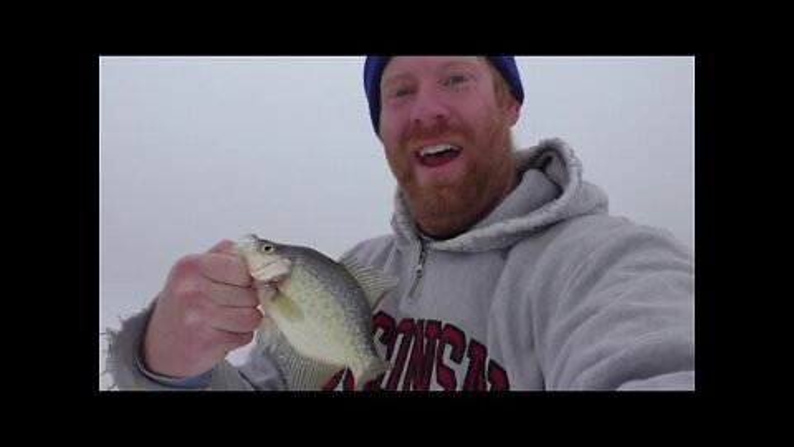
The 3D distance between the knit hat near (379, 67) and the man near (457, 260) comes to 27 centimetres.
